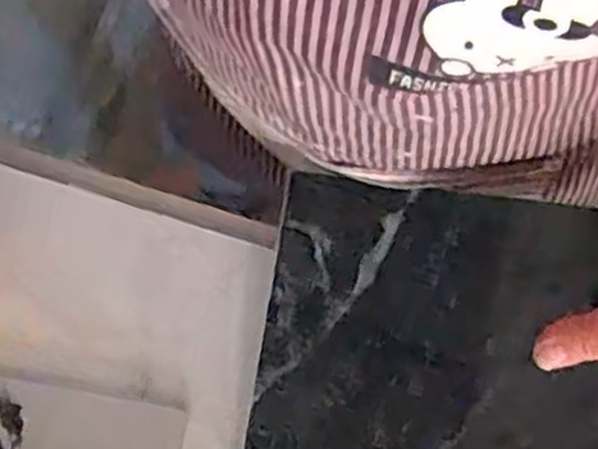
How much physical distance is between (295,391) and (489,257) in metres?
0.126

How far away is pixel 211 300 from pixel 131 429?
8.4 cm

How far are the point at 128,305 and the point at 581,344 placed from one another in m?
0.260

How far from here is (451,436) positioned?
1.471 feet

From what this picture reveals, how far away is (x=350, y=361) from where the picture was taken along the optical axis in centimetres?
46.6

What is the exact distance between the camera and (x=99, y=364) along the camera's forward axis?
0.516 metres

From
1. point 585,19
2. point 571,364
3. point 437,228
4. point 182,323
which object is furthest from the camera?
point 182,323

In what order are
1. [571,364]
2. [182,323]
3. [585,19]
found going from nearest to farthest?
[585,19], [571,364], [182,323]

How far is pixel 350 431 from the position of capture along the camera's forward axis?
46.3 centimetres

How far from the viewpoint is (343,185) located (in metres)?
0.479

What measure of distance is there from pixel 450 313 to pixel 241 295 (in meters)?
0.130

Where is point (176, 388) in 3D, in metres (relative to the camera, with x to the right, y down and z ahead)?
(-0.069, 0.093, 0.512)

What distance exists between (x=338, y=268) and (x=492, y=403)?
107mm

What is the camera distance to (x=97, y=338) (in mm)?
520

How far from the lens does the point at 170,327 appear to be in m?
0.522

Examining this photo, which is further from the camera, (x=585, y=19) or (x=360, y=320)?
(x=360, y=320)

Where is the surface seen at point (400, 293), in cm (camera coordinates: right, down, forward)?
(5.4, 3.6, 46.4)

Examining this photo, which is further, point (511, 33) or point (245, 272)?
point (245, 272)

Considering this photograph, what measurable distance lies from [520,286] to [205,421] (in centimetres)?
19.3

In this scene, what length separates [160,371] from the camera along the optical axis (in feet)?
1.690

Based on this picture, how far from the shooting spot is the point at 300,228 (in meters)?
0.485

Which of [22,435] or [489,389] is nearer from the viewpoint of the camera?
[489,389]

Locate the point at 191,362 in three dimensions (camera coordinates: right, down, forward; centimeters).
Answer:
(-6.1, 7.9, 51.6)
